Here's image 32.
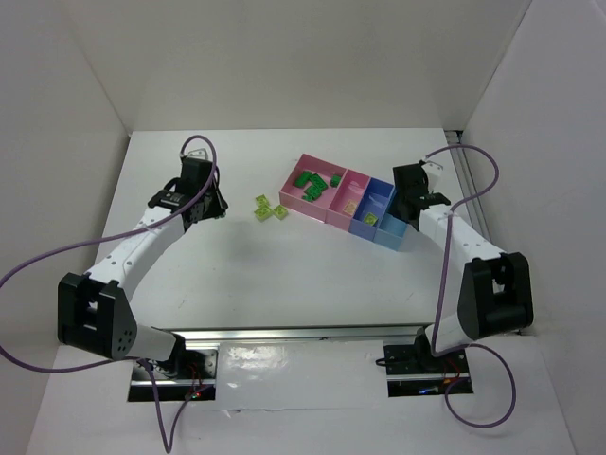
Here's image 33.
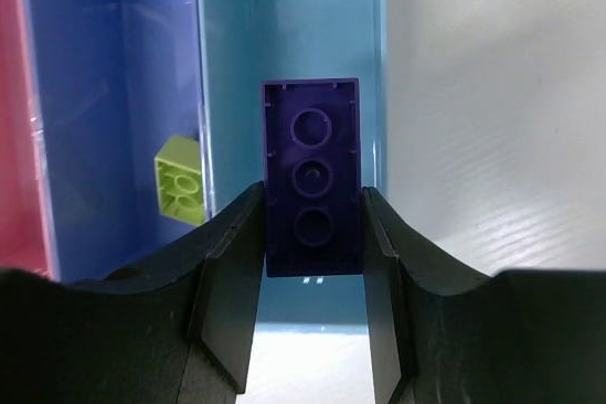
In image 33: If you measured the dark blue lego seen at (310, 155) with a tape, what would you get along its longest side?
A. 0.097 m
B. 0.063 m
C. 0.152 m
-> B
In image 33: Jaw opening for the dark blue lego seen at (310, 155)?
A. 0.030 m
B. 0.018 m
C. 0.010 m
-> A
